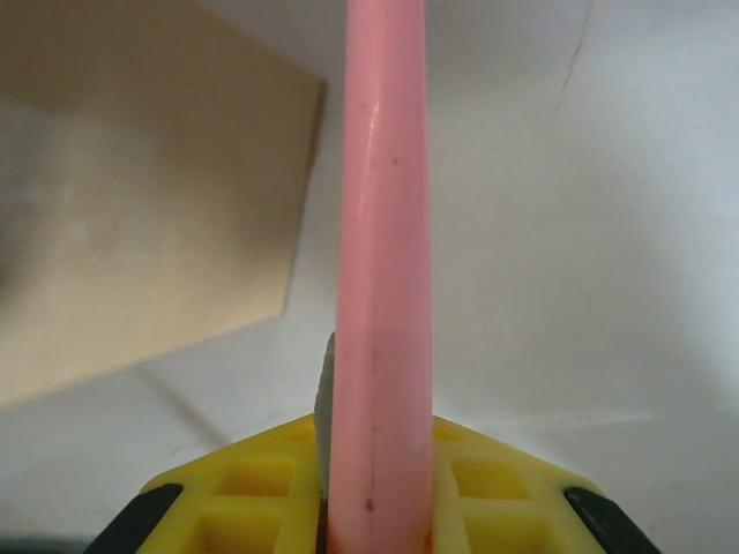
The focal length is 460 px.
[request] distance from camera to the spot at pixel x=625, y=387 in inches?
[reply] 8.0 inches.
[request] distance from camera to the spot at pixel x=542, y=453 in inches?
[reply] 8.7 inches.
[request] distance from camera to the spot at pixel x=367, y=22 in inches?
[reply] 2.8 inches.
